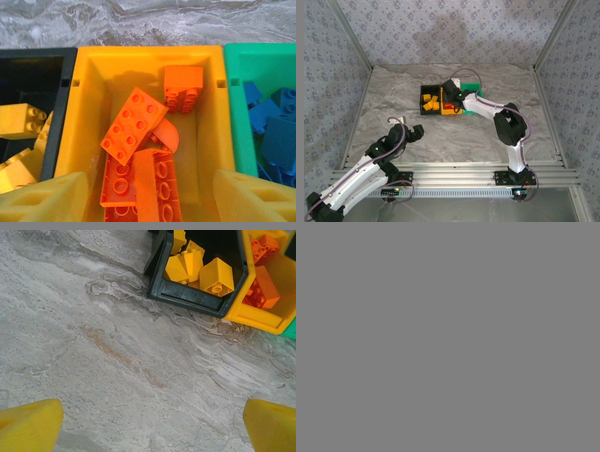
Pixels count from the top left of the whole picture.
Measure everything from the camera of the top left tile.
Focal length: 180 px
### In the image from the wrist camera, what shift lines the gripper up on the yellow-orange bin at column 88, row 116? Roughly is fine.
Left 0.05 meters, up 0.00 meters

### What planar move lines the claw up with the green bin at column 236, row 116, no forward motion? Roughly is fine.
Right 0.06 meters, up 0.02 meters

### fingertips to the black bin at column 56, row 60 under 0.2 meters?
Yes

### Fingertips to the red-orange legos at column 134, row 125: how far? Roughly is fine.
0.06 meters

### How far is the green bin at column 236, row 116 beyond where the jaws currently end, along the gripper axis? Roughly is fine.
0.04 meters

### Along the approach direction, how far is the yellow-orange bin at column 88, row 116 past the fingertips? Roughly is fine.
0.07 meters

